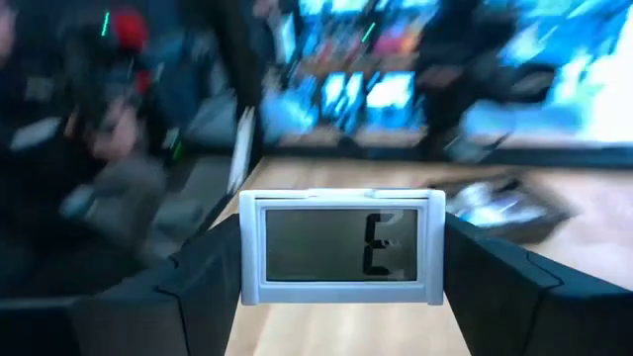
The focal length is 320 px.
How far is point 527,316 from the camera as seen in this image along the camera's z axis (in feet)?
0.21

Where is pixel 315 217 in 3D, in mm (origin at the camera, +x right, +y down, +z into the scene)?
(0, 12, 94)

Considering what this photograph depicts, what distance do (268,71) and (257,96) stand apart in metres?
0.05

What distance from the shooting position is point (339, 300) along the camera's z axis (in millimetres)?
93

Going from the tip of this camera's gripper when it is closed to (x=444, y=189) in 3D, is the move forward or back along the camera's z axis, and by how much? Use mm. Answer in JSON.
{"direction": "forward", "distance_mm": 351}

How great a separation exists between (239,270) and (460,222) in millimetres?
68

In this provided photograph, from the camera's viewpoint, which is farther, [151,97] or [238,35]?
[151,97]

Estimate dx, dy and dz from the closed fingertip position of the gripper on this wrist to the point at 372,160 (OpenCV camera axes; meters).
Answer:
(0.103, -0.046, 0.531)

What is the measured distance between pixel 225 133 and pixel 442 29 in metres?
0.49

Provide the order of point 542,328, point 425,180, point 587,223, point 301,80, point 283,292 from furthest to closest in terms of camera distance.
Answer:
point 301,80 → point 425,180 → point 587,223 → point 283,292 → point 542,328

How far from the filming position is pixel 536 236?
15.77 inches

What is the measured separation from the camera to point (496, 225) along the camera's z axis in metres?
0.39

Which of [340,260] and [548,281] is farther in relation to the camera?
[340,260]

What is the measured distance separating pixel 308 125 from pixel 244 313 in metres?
0.42

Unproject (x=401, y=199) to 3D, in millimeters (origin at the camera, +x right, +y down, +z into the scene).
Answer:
(25, 7, 93)

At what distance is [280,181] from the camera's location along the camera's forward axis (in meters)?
0.60

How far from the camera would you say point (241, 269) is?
9.5cm

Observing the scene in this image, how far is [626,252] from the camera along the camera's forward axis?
1.267 ft

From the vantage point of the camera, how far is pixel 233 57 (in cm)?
59.9

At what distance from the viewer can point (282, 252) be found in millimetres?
94

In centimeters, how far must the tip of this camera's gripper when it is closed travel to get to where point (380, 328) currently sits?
26.2

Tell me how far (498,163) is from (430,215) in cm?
57.9

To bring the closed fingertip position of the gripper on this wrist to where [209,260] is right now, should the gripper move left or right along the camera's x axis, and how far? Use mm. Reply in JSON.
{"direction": "left", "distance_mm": 34}

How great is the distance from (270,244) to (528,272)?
64mm

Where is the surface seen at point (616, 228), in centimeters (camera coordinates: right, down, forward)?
(40.1, 7.2, 42.2)

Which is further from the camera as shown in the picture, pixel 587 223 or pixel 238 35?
pixel 238 35

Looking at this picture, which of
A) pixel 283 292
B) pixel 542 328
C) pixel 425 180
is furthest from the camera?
pixel 425 180
